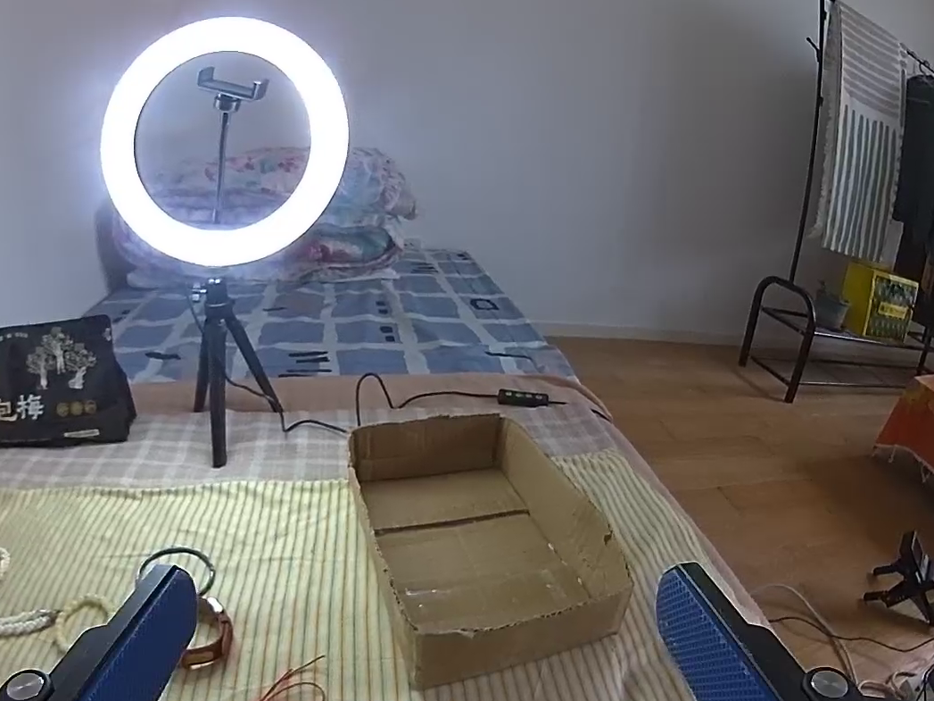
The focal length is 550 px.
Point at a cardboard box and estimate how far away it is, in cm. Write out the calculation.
Position in the image: (500, 565)
Endpoints: (377, 564), (591, 502)
Size in pixels = √((591 − 377)² + (564 − 502)²) = 223 px
Real size ≈ 18.4 cm
Distance = focal length × real size / size in pixels = 550 × 18.4 / 223 = 45.4 cm
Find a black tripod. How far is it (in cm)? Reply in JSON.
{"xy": [222, 320], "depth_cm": 57.6}
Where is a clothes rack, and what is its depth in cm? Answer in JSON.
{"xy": [806, 332], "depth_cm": 150.6}
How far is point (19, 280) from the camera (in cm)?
80.2
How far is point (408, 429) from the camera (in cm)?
54.0
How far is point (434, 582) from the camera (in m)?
0.425
